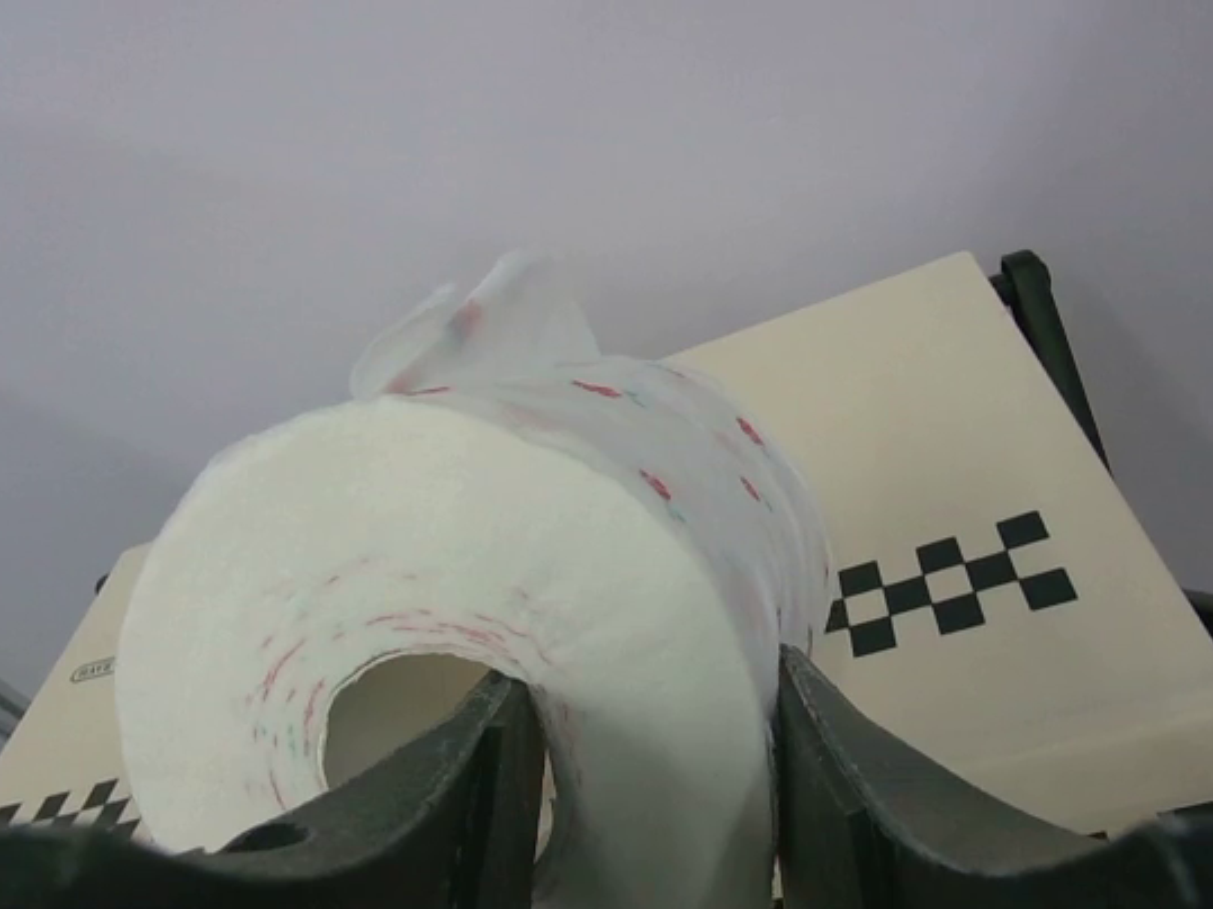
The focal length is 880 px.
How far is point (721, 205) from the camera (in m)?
0.408
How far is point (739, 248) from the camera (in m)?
0.421
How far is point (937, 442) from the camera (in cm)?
29.9
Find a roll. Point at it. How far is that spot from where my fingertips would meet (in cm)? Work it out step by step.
Where the fingertips would meet: pixel (657, 665), depth ≈ 14.9 cm
Roll: pixel (565, 518), depth ≈ 11.7 cm
Forward = object depth - fingertip depth = 11.7 - 14.9 = -3.2 cm
Right of the fingertips ≈ -1.2 cm
Down from the fingertips ≈ -2.4 cm
Distance = sqrt(forward^2 + right^2 + down^2) = sqrt((-3.2)^2 + (-1.2)^2 + (-2.4)^2) = 4.2 cm
